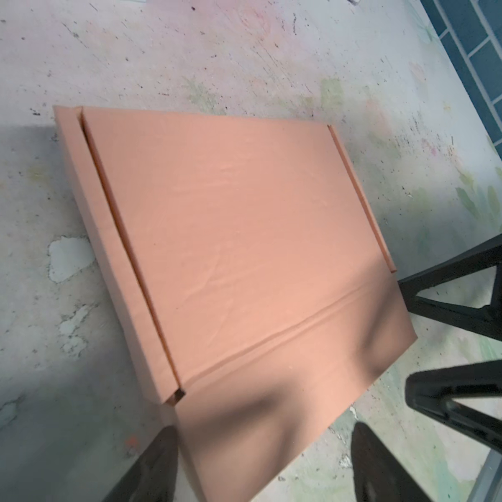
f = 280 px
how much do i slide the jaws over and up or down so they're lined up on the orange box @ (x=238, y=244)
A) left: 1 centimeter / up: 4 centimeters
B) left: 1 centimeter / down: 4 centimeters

A) left: 1 centimeter / up: 4 centimeters

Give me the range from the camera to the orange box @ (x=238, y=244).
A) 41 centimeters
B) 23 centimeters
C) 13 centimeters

C) 13 centimeters

